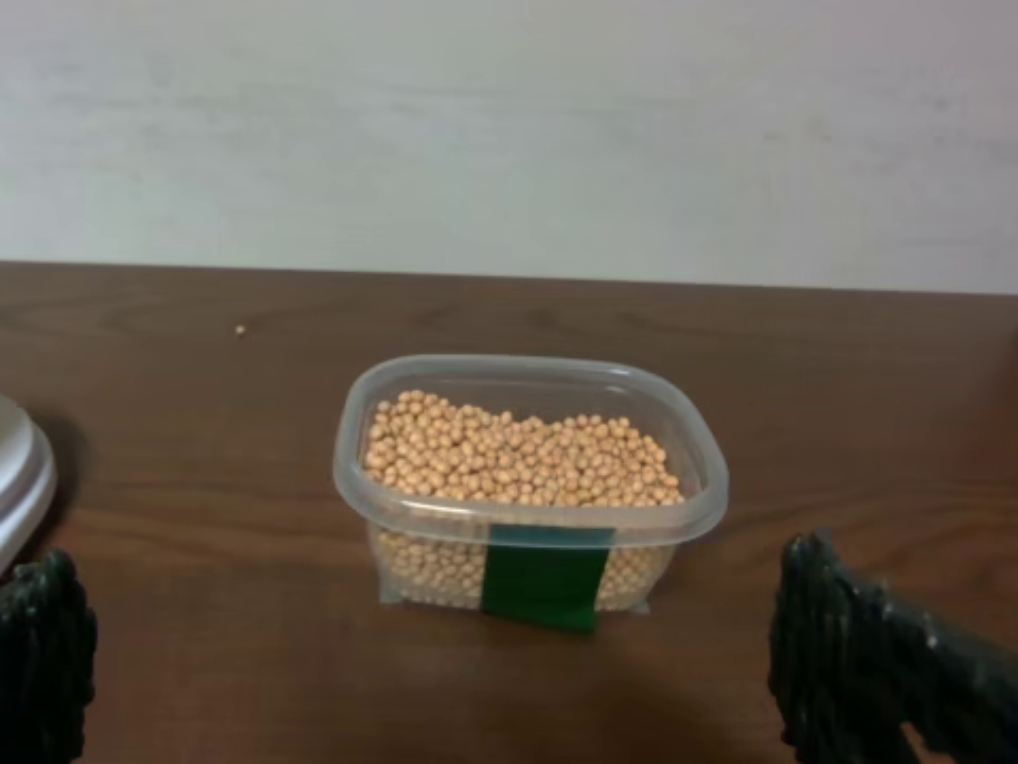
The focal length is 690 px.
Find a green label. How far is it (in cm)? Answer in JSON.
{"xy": [539, 586], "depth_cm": 27.8}
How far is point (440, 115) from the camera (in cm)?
55.7
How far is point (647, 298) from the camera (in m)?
0.584
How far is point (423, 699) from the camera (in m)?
0.265
